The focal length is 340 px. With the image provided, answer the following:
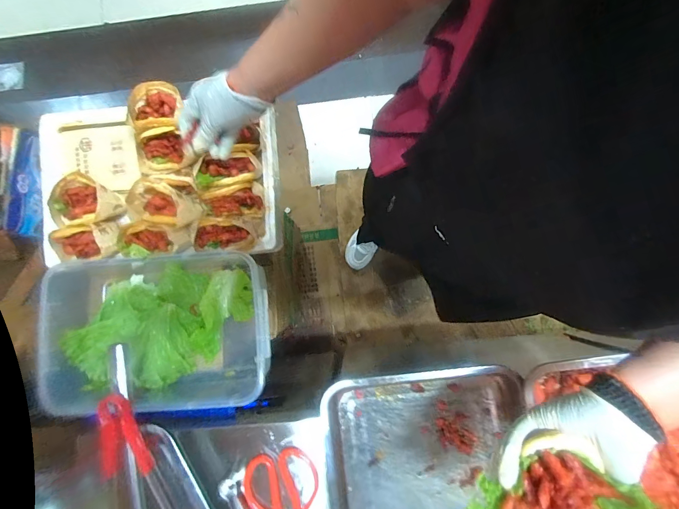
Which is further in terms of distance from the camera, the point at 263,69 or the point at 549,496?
the point at 263,69

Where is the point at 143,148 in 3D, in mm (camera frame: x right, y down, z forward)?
(-356, -193, 620)

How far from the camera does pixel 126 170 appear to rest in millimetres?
669

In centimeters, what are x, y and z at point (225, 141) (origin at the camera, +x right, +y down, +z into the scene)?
(-16.7, -16.5, 50.1)

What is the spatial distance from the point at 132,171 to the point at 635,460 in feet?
2.746

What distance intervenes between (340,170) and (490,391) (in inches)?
41.50

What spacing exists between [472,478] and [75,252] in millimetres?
769

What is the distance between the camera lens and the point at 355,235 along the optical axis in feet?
4.372

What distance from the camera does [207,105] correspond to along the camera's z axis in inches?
17.65

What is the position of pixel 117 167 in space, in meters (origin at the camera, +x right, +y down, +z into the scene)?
(-0.436, -0.170, 0.670)

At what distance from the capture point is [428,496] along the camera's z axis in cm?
52.0

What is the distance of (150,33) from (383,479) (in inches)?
70.95

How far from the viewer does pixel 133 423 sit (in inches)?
19.46

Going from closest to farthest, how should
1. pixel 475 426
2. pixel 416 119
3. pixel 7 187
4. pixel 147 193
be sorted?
pixel 416 119 < pixel 475 426 < pixel 147 193 < pixel 7 187

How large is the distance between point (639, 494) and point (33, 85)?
2.140m

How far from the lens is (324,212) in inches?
54.49

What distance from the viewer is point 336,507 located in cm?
50.7

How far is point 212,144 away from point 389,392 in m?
0.451

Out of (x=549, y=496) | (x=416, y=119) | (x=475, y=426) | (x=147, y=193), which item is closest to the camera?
(x=549, y=496)

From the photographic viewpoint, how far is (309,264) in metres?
1.367

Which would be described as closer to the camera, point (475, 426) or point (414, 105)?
point (414, 105)

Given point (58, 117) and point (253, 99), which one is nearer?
point (253, 99)

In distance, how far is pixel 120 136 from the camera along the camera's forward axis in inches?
26.24
